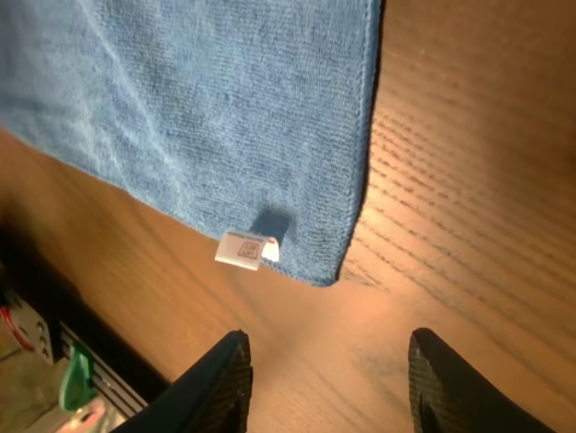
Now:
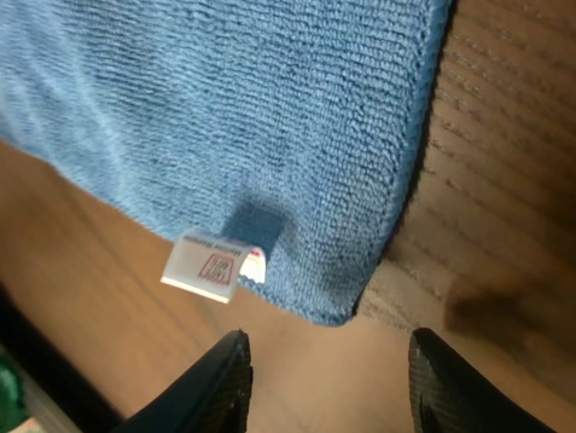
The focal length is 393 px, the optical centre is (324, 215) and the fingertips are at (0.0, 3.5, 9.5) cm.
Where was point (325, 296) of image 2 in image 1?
[317, 266]
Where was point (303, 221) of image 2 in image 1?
[301, 220]
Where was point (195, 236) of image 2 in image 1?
[233, 231]
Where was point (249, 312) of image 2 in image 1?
[270, 285]
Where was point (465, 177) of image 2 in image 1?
[394, 188]
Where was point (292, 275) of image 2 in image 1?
[295, 254]
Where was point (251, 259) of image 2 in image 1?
[269, 245]
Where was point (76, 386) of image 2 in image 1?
[135, 365]
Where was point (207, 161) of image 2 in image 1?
[239, 184]
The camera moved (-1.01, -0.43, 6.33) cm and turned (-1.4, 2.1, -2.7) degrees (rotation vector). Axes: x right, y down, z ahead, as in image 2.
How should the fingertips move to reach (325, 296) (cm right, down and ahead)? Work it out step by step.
In image 1: (317, 266)
Lens distortion: small
With the camera's turn undone = (317, 266) rotated by (1.4, -2.1, 2.7) degrees = (300, 256)
Shift in y = 256 − 296 = -40 px
Pixels from centre = 256 − 215 = 41 px
Depth = (focal length × move down − pixels from centre × move ahead) ÷ shift = (393 × (-0.43) − 41 × 6.33) ÷ (-40) = (-168.99 − 259.53) ÷ (-40) = -428.52 ÷ (-40) = 10.7 cm
Right of the camera = (x − centre x) × depth ÷ focal length = (325 − 324) × 10.7 ÷ 393 = 0.0 cm
Down from the camera = (y − centre y) × depth ÷ focal length = (296 − 215) × 10.7 ÷ 393 = 2.2 cm
From the fingertips = (right, down, depth) − fingertips = (0.0, 2.2, 10.7) − (0.0, 3.5, 9.5) = (0.0, -1.3, 1.2) cm
Would closing now pinch that exact spot? no
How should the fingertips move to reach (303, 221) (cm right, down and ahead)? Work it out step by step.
In image 1: (301, 220)
Lens distortion: small
With the camera's turn undone = (301, 220) rotated by (1.4, -2.1, 2.7) degrees = (287, 209)
Shift in x = 287 − 303 = -16 px
Pixels from centre = 287 − 324 = -37 px
Depth = (focal length × move right − pixels from centre × move ahead) ÷ shift = (393 × (-1.01) − (-37) × 6.33) ÷ (-16) = (-396.93 − (-234.21)) ÷ (-16) = -162.72 ÷ (-16) = 10.2 cm
Right of the camera = (x − centre x) × depth ÷ focal length = (303 − 324) × 10.2 ÷ 393 = -0.5 cm
Down from the camera = (y − centre y) × depth ÷ focal length = (221 − 215) × 10.2 ÷ 393 = 0.2 cm
From the fingertips = (right, down, depth) − fingertips = (-0.5, 0.2, 10.2) − (0.0, 3.5, 9.5) = (-0.5, -3.3, 0.7) cm
Would closing now pinch that exact spot? no
